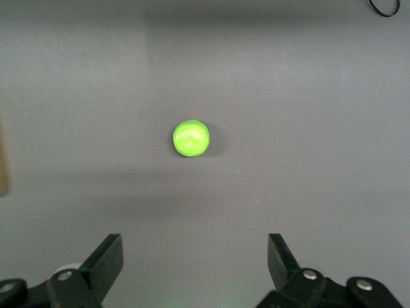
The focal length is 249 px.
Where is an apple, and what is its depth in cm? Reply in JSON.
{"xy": [190, 137], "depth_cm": 49.4}
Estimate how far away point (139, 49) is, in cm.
52.8
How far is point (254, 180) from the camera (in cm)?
58.7
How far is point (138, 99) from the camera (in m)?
0.549
